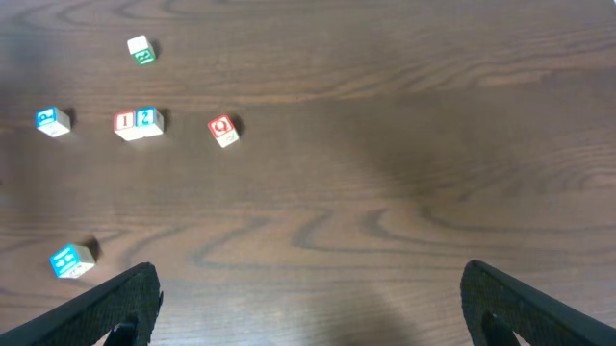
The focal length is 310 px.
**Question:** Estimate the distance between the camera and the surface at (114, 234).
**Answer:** Around 42.8 cm.

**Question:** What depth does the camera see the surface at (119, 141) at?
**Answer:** I'd estimate 48.0 cm.

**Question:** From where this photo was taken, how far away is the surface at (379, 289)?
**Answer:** 38.4 cm from the camera.

